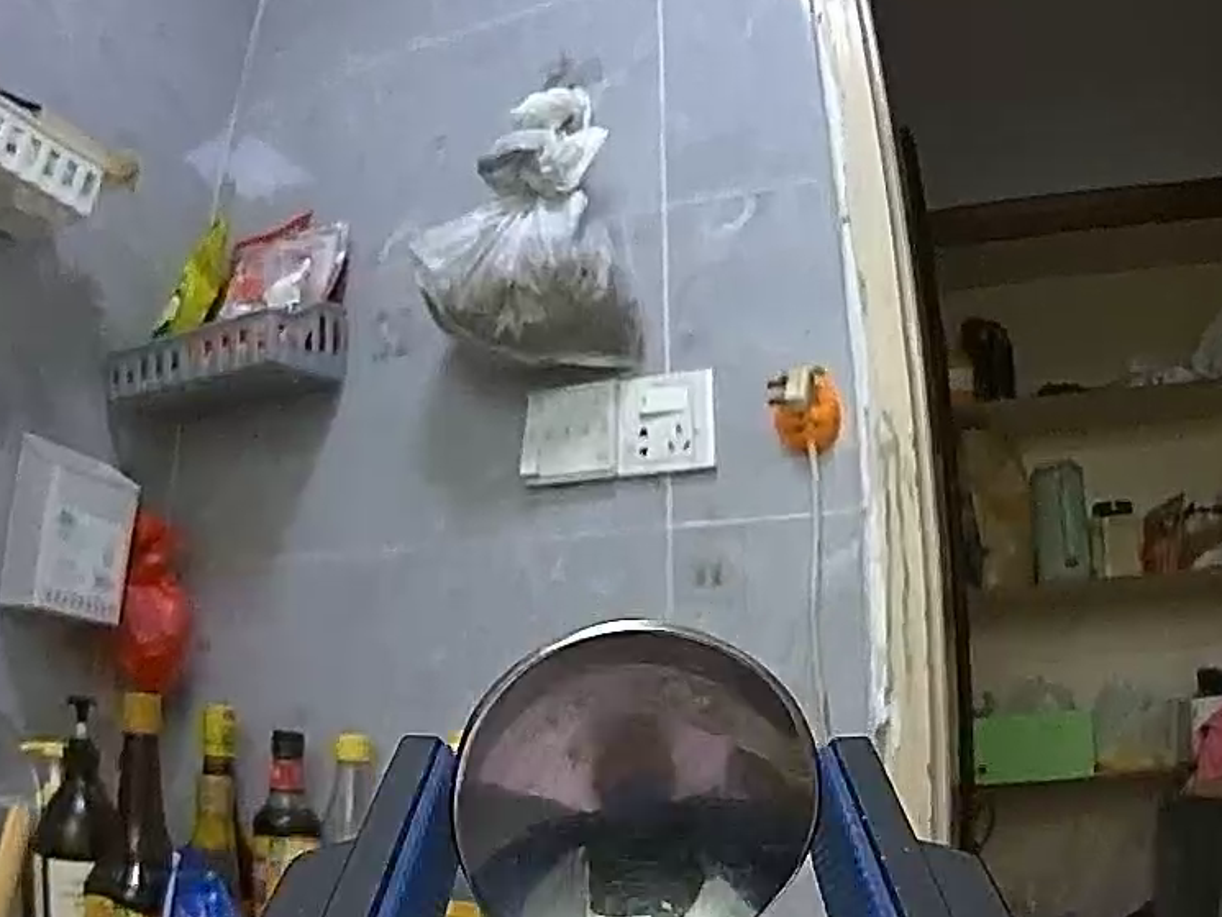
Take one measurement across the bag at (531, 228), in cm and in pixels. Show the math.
Physical span ≈ 17.5 cm
Opposite edges: (409, 251), (606, 215)
Span in pixels = sqrt((606 - 409)^2 + (251 - 215)^2) = 200 px
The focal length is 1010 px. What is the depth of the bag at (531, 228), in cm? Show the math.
Depth = focal length * physical span / span in pixels = 1010 * 17.5 / 200 = 88.4 cm
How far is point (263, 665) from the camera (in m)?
0.939
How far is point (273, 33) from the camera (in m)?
1.183
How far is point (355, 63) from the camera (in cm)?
110.2
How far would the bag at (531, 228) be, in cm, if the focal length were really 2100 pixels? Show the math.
Depth = focal length * physical span / span in pixels = 2100 * 17.5 / 200 = 183.8 cm
